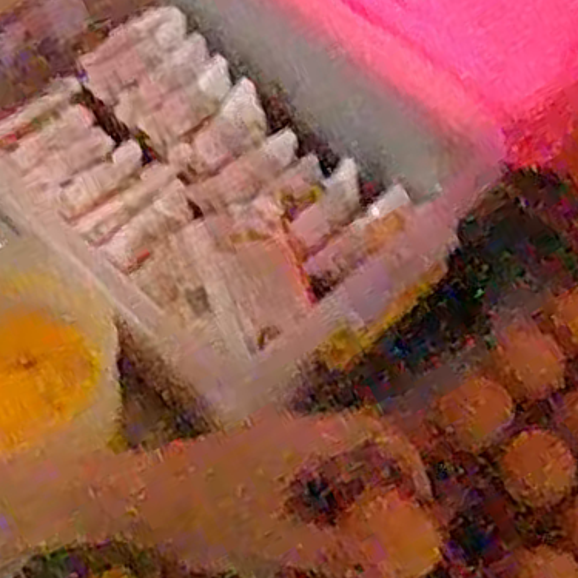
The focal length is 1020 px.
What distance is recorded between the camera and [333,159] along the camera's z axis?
2.978 feet

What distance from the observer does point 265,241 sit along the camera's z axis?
772mm

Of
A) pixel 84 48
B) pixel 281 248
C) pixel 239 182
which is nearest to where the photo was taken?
pixel 281 248

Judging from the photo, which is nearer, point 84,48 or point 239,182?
point 239,182

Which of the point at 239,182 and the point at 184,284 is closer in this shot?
the point at 184,284

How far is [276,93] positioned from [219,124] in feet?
0.199

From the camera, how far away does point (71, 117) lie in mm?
909

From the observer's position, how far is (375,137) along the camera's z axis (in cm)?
89.7

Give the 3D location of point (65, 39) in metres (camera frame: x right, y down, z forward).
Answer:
(-0.210, -0.235, 0.956)

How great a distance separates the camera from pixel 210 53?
0.933 meters

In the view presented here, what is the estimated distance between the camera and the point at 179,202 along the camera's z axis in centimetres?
87.3

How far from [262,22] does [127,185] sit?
196 mm

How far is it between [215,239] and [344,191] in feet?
0.421

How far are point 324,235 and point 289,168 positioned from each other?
0.264 ft

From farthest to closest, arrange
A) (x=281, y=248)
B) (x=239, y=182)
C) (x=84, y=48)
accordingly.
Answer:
(x=84, y=48) → (x=239, y=182) → (x=281, y=248)

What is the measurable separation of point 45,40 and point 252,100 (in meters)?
0.205

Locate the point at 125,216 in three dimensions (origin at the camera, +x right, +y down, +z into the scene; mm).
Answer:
(-137, -61, 858)

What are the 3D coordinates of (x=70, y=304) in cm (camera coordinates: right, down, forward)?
(-17.3, 1.2, 81.0)

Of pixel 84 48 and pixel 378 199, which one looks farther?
pixel 84 48

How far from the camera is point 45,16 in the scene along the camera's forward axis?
928 millimetres

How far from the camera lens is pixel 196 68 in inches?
36.73

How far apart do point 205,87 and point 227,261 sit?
0.725ft

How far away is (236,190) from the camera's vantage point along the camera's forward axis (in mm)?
874
